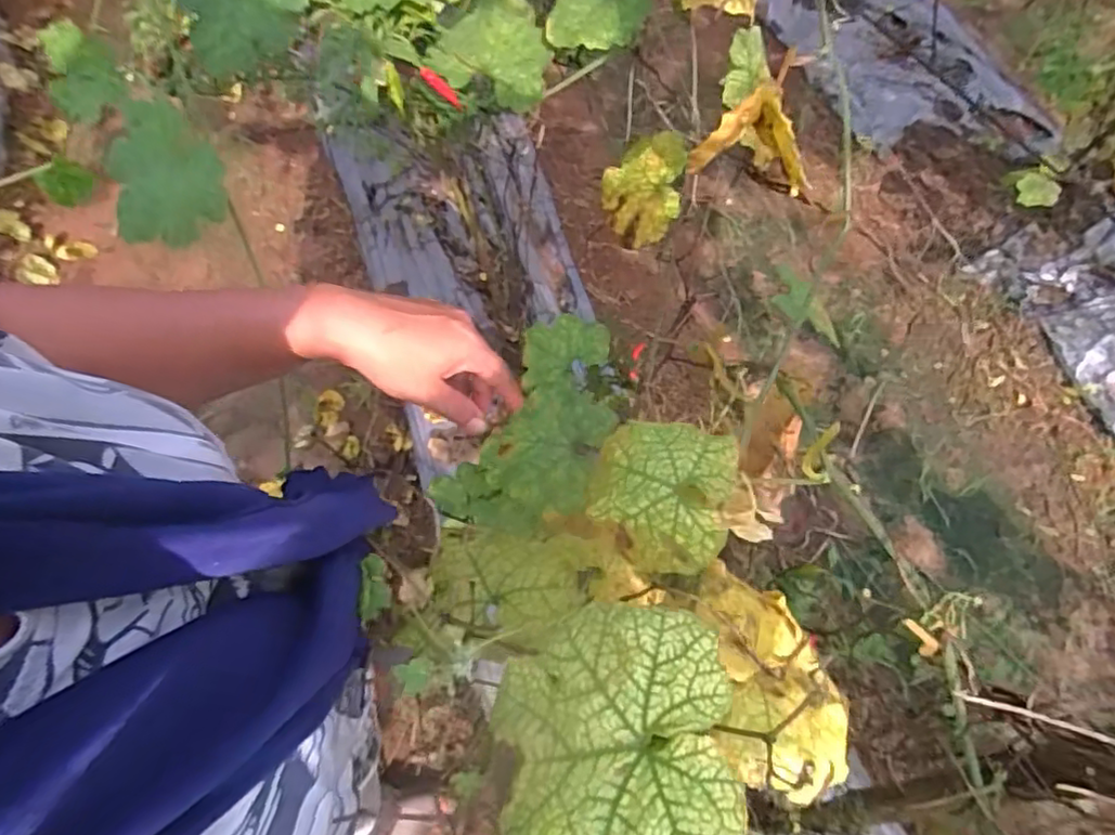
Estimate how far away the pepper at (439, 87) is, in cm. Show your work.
Opposite edges: (420, 66), (461, 108)
Physical span ≈ 4.6 cm
Span in the image = √((461 - 420)² + (108 - 66)²) = 59 px
Focal length ≈ 680 px
Distance = focal length · physical span / span in the image = 680 · 4.6 / 59 = 53.0 cm
